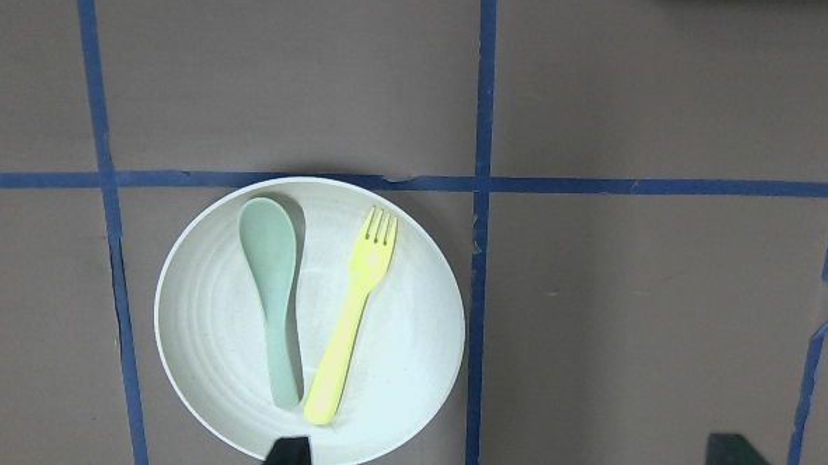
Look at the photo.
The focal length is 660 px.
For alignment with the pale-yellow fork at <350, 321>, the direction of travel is left.
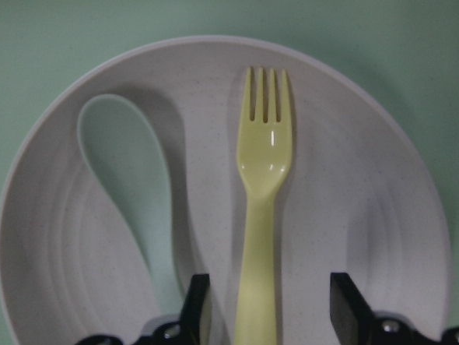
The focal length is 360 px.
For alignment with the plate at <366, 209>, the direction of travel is right.
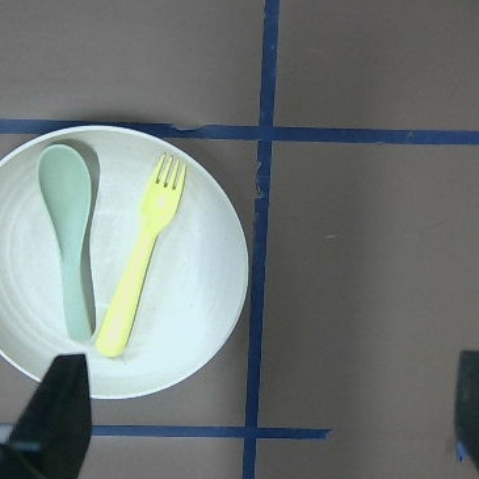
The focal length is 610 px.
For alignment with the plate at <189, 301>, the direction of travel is left.
